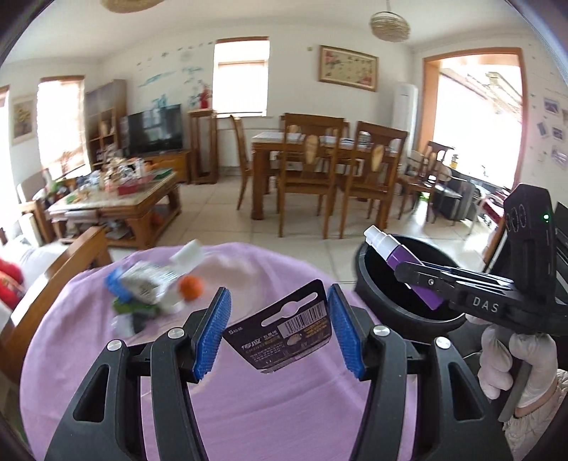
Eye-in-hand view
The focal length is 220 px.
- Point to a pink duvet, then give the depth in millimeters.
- no pink duvet visible
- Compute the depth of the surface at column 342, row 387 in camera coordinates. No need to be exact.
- ~186 mm
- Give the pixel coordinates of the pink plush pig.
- not in frame
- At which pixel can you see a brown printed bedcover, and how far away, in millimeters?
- no brown printed bedcover in this image
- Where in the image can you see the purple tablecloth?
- column 266, row 408
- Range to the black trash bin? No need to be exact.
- ~256 mm
